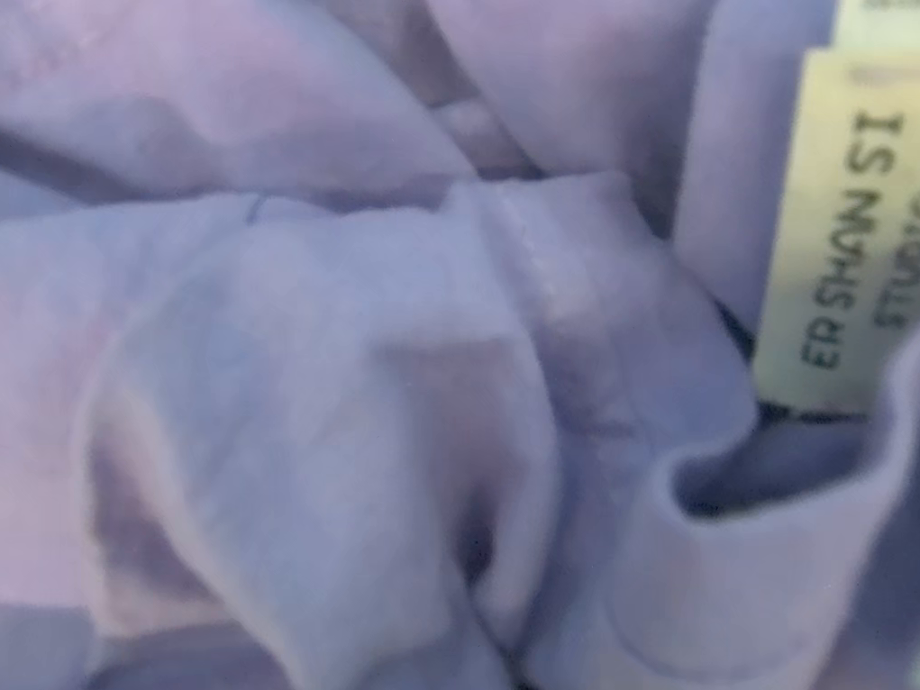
how much sideways and how much vertical for the gripper to target the cloth @ (x=103, y=183) 4.5 cm to the left, 6.2 cm up
The cloth @ (x=103, y=183) — how far ahead of the fingertips along the approach axis? 1.6 cm
